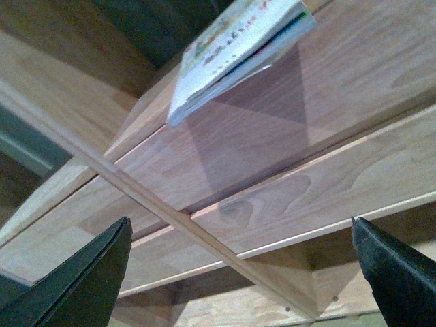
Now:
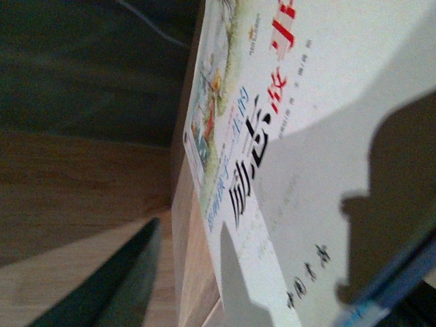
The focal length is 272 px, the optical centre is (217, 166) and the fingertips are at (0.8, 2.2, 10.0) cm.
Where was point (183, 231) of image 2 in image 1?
[144, 105]
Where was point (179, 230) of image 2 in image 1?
[140, 106]
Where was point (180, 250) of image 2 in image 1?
[134, 115]
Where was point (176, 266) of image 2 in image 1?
[125, 123]
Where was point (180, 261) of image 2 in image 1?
[131, 119]
